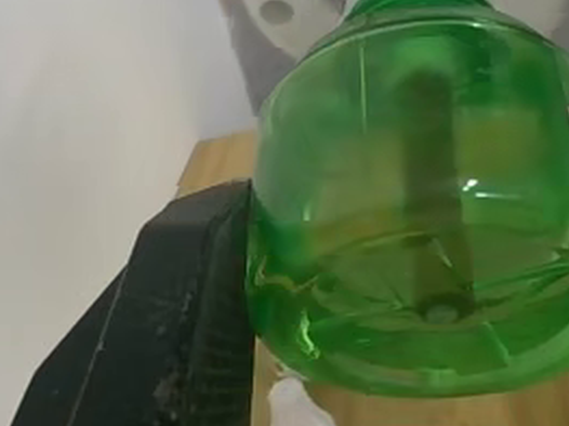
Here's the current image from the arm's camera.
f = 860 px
the surface at (x=487, y=169) distance to camera = 8.5 cm
depth of the surface at (x=431, y=72) = 9.1 cm
the surface at (x=284, y=314) range from camera = 9.2 cm
depth at the surface at (x=284, y=295) = 9.1 cm
